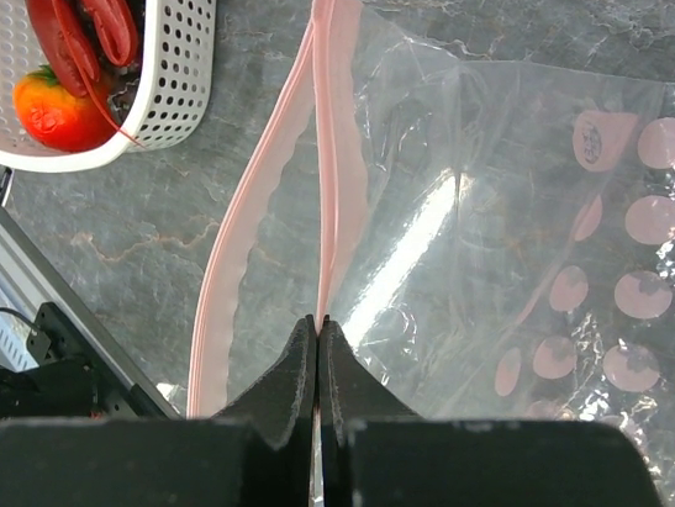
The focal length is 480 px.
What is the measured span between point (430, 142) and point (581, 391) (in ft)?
0.578

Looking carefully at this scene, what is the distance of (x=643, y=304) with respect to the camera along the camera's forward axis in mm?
264

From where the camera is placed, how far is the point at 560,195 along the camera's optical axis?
0.922ft

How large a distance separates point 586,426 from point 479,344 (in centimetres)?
28.6

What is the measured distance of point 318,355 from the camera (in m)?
0.112

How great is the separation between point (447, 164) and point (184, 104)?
19.7cm

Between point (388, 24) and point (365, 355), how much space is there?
227 millimetres

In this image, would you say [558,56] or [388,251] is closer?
[558,56]

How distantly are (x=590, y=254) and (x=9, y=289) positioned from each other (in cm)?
59.7

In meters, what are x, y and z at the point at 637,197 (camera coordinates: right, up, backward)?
(0.162, 0.030, -0.263)

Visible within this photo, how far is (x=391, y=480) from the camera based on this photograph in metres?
0.031

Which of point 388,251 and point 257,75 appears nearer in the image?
point 388,251

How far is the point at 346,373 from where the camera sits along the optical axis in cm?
9.9

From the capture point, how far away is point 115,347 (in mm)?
473

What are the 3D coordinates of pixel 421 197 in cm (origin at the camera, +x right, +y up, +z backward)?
(5.5, 3.6, -31.8)

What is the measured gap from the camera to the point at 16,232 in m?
0.540

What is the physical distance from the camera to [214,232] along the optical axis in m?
0.404

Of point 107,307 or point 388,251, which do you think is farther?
point 107,307

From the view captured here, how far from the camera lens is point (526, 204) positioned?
0.950 ft

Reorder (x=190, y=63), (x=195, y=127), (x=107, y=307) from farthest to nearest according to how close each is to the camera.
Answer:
(x=107, y=307), (x=195, y=127), (x=190, y=63)

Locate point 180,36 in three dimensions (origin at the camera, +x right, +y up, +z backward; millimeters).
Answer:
(-110, 153, -338)

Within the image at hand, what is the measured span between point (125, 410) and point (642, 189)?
1.485 ft

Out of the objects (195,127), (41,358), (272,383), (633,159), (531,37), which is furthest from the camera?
(41,358)
